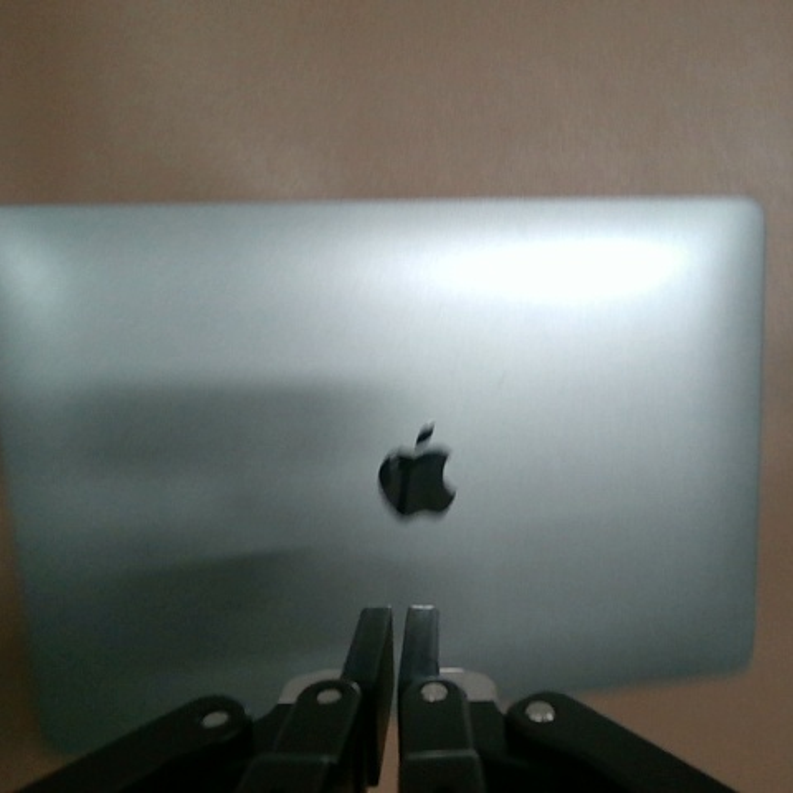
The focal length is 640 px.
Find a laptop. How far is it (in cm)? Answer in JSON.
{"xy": [283, 417], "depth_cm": 24.6}
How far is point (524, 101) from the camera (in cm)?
25.2
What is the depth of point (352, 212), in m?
0.241
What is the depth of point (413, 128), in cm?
24.7
